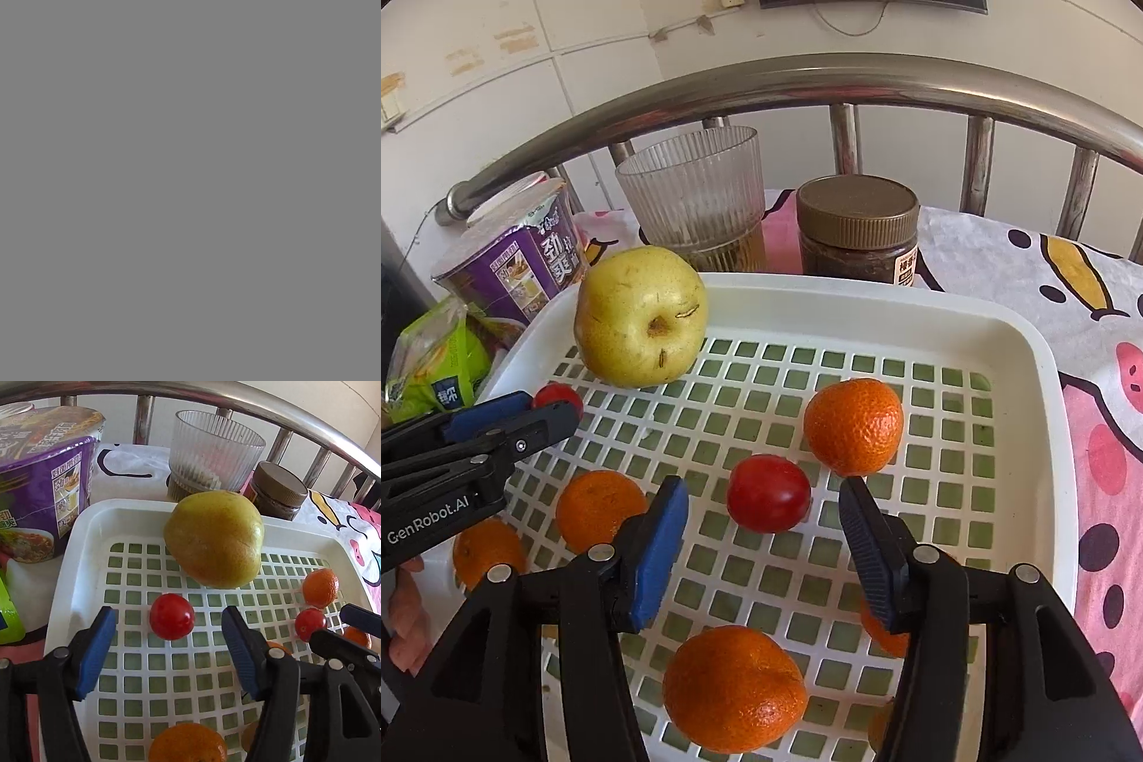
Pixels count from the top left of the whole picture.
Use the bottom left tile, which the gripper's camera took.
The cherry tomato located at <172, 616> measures 1.1 in across.
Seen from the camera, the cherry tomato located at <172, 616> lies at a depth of 5.0 in.
